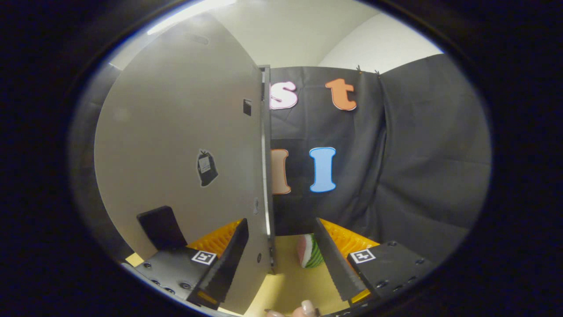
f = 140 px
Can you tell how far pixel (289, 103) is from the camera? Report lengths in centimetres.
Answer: 70.6
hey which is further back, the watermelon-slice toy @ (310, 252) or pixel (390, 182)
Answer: pixel (390, 182)
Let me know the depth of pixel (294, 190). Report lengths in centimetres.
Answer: 80.6
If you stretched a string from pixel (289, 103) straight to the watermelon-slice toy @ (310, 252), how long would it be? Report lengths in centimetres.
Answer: 84.7
